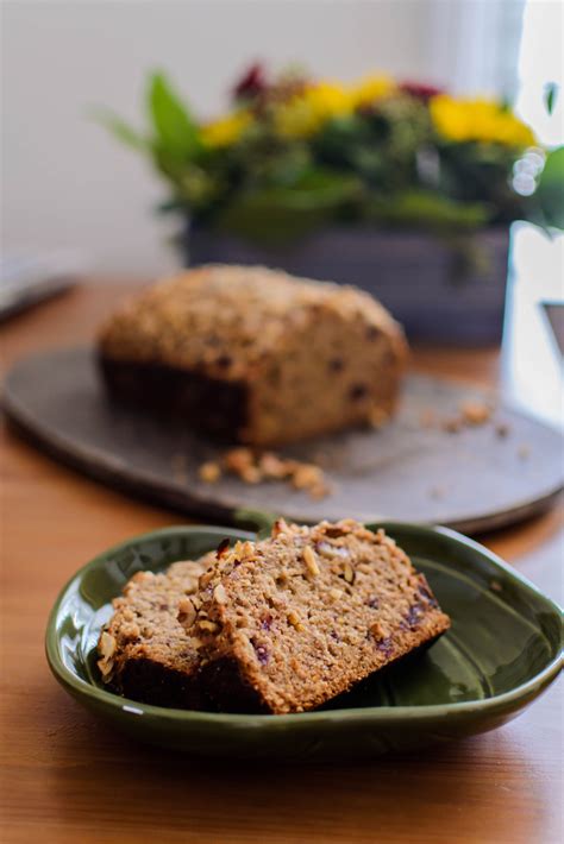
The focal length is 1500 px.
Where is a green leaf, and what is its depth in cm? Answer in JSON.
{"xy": [289, 208], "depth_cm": 123.3}
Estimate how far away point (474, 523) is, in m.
0.911
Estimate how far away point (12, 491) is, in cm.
95.7
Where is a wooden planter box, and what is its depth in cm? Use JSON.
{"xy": [392, 274], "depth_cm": 126.6}
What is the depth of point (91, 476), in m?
0.985
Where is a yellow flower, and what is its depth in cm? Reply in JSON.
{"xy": [478, 121], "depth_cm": 125.3}
